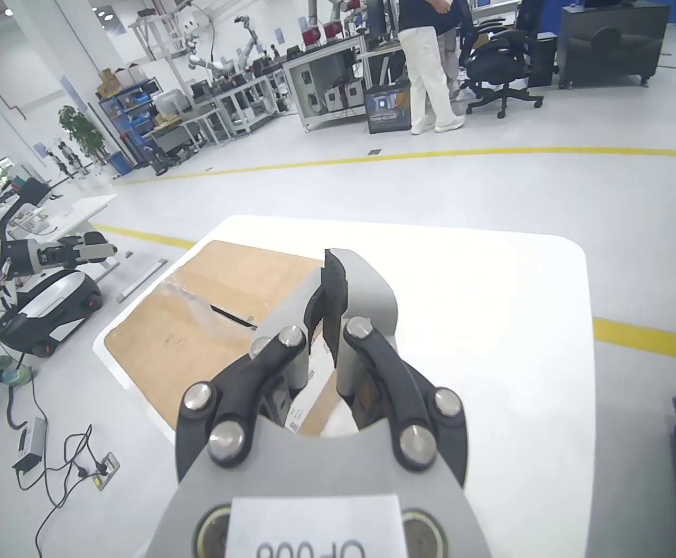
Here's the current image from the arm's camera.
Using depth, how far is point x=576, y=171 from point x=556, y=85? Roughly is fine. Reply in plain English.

I'd say 186 cm.

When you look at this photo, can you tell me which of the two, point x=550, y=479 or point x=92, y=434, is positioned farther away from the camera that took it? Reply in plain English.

Point x=92, y=434, by depth.

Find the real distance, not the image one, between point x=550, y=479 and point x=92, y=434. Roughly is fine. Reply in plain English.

Somewhere around 176 cm.

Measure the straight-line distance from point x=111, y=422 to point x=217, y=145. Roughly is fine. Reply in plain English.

~486 cm

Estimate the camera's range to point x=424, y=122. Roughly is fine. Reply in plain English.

Point x=424, y=122 sits about 238 cm away.

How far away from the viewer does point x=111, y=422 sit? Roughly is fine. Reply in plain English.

It's about 119 cm away.

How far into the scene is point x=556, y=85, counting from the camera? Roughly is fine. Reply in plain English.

Approximately 236 cm.

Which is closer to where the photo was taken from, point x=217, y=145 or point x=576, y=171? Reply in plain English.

Point x=576, y=171, it seems.

